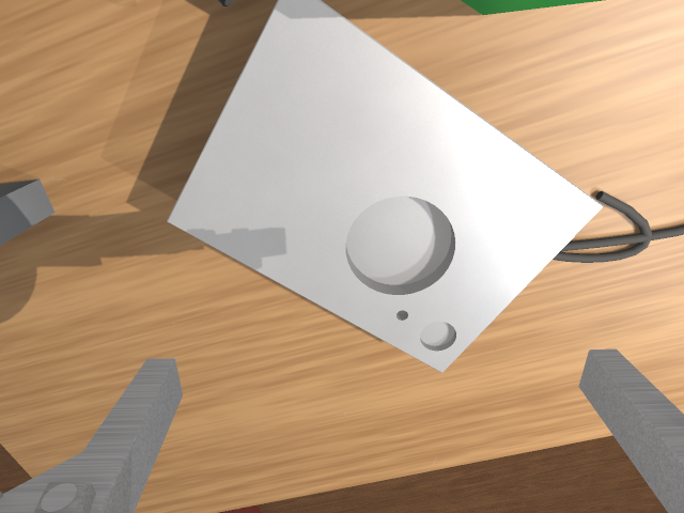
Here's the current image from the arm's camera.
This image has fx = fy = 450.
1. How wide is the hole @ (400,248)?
roughly 2 in
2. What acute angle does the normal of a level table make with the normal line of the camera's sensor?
roughly 27°
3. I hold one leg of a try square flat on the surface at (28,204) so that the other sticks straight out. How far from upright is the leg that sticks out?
roughly 90°
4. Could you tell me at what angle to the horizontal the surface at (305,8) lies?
roughly 0°
